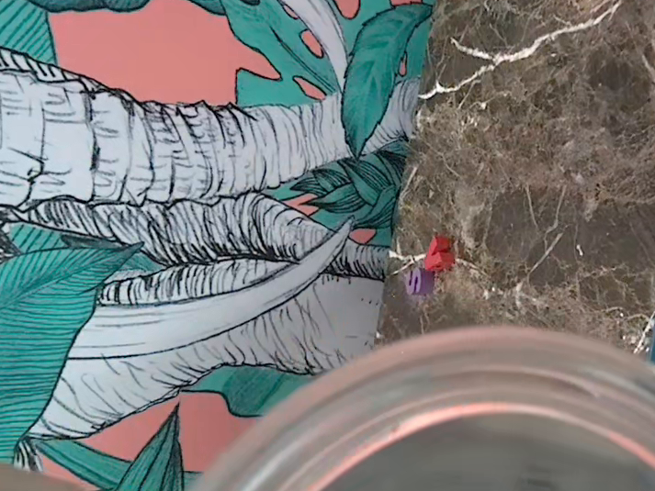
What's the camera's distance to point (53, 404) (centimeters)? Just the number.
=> 65.4
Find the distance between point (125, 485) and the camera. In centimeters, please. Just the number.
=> 68.6
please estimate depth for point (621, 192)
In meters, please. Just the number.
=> 0.380
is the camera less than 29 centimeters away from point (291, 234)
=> no
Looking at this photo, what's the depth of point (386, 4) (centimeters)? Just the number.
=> 69.3
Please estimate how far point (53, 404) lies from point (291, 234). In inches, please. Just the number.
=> 9.9
